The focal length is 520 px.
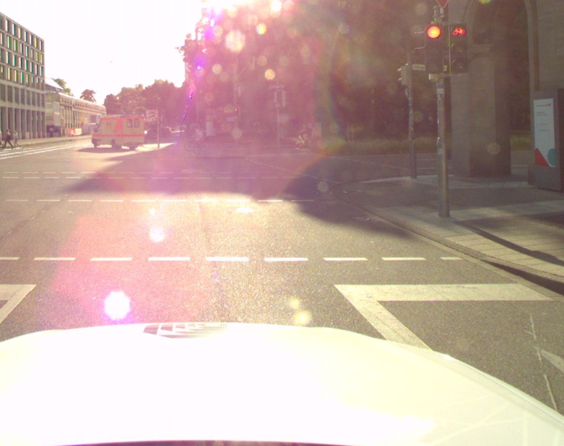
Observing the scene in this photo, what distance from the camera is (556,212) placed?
921 centimetres

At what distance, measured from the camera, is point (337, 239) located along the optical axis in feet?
25.4

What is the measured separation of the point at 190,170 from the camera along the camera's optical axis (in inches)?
731

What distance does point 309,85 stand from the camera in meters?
44.6

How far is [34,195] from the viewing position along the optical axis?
1136 centimetres

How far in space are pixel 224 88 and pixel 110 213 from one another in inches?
1549

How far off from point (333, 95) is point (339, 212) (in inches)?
1380

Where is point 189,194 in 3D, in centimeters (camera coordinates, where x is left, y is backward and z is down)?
(219, -1205, -61)

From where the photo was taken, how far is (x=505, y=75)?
48.2 feet

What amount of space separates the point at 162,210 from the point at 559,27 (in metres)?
8.58

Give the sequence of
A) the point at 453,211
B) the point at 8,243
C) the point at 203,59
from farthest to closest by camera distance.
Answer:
the point at 203,59 > the point at 453,211 > the point at 8,243

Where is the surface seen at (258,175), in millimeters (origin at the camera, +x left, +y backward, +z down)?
(841, -16985, -1507)

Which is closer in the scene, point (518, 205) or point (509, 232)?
point (509, 232)

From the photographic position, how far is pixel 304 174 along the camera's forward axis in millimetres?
17523

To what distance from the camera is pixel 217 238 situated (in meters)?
7.48

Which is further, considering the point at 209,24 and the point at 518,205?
the point at 209,24

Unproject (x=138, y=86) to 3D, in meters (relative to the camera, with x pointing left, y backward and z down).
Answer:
(21.77, -74.12, -20.04)

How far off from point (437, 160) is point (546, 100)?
10.6 meters

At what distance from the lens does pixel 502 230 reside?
820 cm

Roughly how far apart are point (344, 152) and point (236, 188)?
1225 centimetres

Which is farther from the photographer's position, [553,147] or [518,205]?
[553,147]

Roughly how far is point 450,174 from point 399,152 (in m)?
9.88

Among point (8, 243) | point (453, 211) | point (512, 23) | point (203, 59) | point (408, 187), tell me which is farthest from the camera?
point (203, 59)
